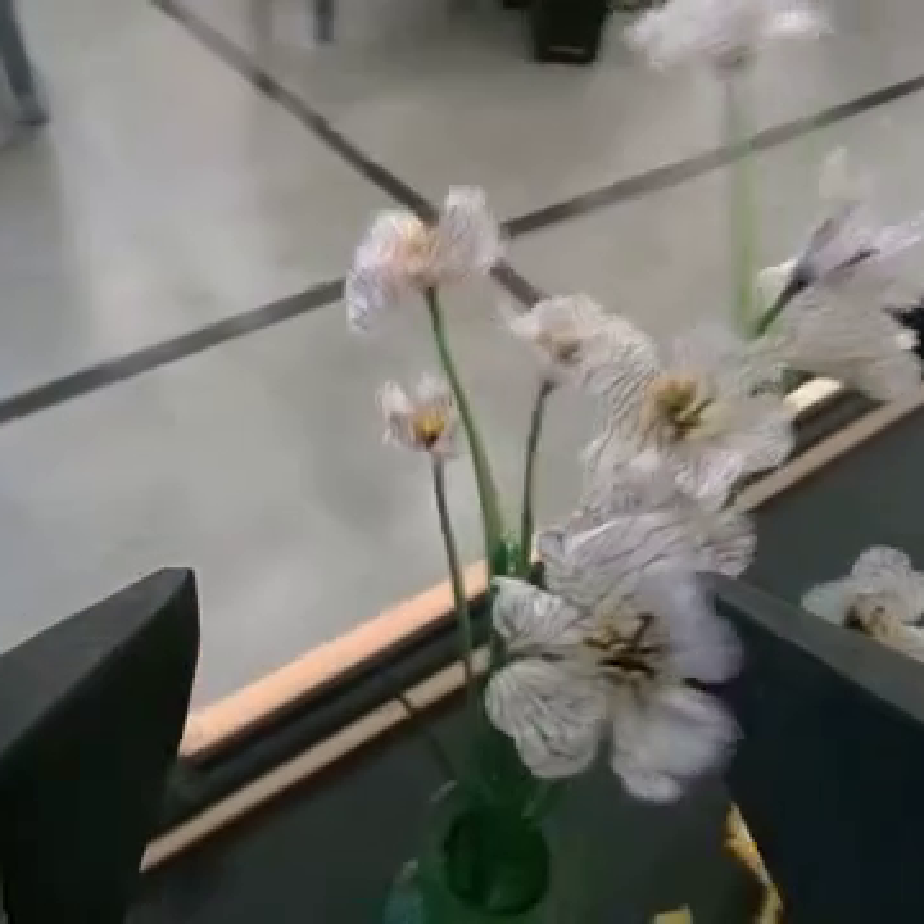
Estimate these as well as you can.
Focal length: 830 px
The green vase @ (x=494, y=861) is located 19.4 cm from the end effector's fingertips.
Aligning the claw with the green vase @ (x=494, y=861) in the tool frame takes 2.9 cm right and 15.6 cm down.
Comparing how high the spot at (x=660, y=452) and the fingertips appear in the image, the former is higher.
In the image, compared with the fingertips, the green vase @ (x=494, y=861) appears lower.
